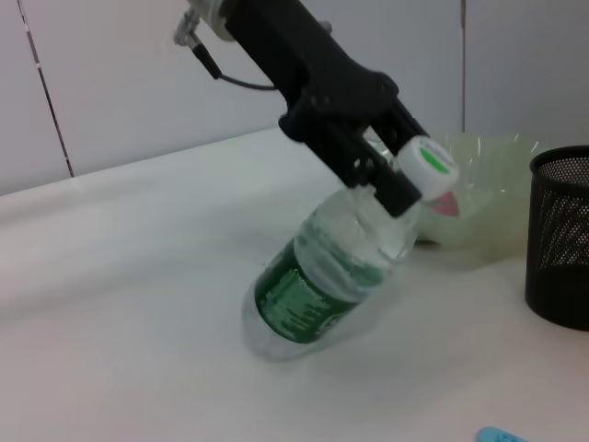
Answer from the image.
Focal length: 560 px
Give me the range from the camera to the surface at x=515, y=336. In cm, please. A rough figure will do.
38
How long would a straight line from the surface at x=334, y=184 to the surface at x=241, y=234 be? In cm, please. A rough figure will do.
16
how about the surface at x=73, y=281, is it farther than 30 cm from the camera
Yes
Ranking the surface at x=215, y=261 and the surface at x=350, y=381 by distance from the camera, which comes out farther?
surface at x=215, y=261
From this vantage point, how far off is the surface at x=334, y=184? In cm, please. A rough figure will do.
69
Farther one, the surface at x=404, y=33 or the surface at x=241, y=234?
surface at x=404, y=33
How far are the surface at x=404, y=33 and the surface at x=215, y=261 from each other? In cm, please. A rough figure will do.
38
